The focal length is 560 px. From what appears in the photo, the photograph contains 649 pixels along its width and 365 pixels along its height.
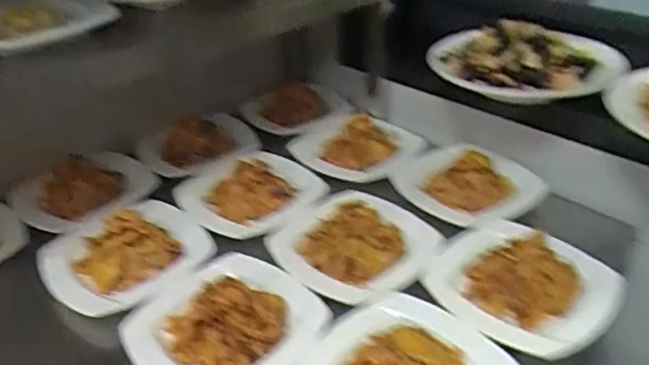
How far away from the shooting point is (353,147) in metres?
0.984

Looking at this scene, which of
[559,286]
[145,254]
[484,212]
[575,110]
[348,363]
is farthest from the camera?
[575,110]

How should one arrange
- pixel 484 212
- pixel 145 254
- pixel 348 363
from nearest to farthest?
pixel 348 363
pixel 145 254
pixel 484 212

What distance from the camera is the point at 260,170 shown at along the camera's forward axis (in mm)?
821

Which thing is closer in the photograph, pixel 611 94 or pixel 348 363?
pixel 348 363

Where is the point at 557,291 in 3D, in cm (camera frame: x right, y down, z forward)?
(27.3, 12.8, 65.3)

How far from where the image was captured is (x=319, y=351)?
0.610 metres

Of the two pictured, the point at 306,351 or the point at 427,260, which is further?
the point at 427,260

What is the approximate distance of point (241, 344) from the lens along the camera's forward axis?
0.603m

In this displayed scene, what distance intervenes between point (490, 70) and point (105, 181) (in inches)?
23.39

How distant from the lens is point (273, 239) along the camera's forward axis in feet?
2.495

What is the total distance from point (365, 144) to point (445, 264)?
34.1 cm

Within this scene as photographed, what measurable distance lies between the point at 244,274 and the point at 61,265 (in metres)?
0.247

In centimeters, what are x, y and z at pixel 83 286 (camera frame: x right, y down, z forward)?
(-30.0, 13.0, 69.4)

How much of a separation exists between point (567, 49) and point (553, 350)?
390 mm

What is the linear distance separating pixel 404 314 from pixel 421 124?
1.659 ft

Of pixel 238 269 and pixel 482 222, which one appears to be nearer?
pixel 238 269

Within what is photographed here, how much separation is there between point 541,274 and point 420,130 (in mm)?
495

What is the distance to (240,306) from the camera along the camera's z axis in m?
0.599

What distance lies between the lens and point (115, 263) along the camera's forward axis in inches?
27.23

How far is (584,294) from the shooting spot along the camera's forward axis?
644 mm

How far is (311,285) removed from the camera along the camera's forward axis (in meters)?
0.673

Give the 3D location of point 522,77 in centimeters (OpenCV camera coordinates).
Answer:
(26.7, -14.2, 75.2)
